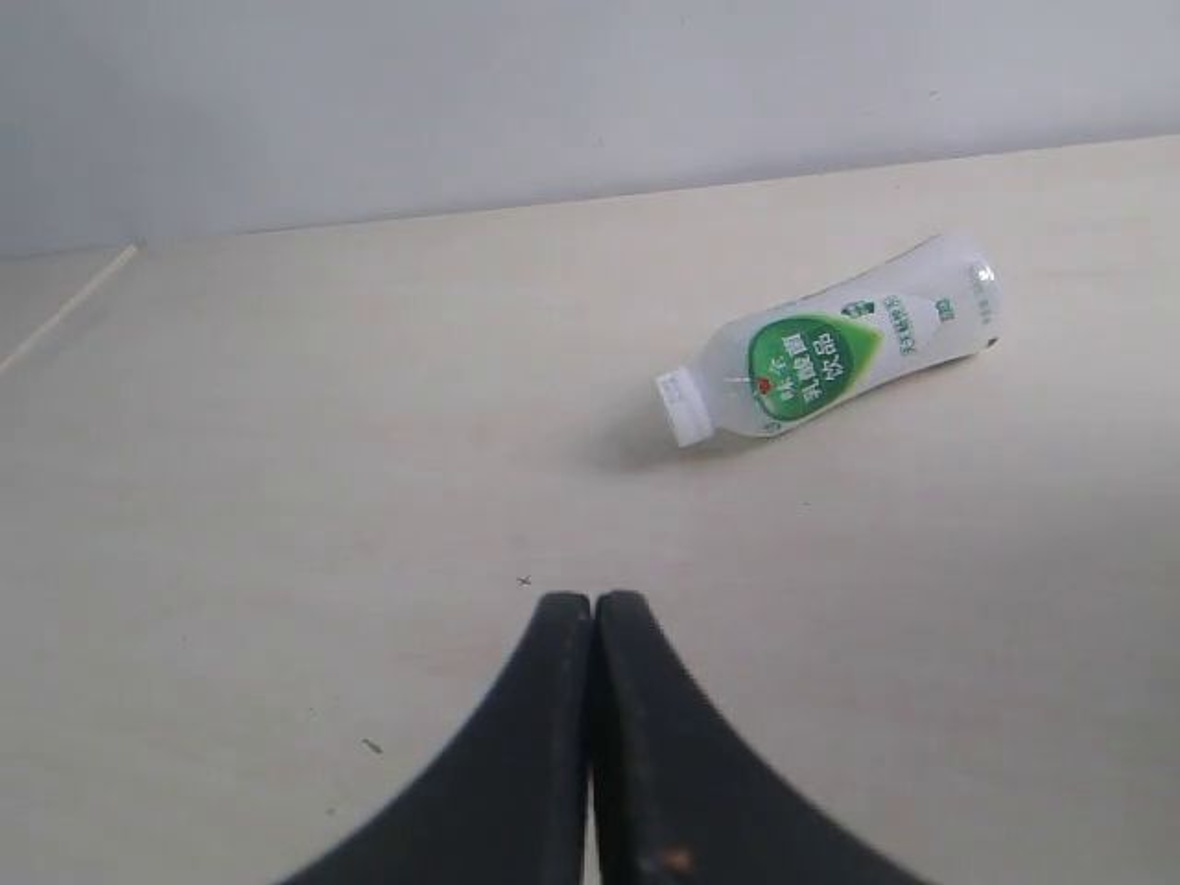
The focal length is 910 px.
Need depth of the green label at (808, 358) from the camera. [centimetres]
About 45.3 centimetres

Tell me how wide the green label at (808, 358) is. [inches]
About 2.3 inches

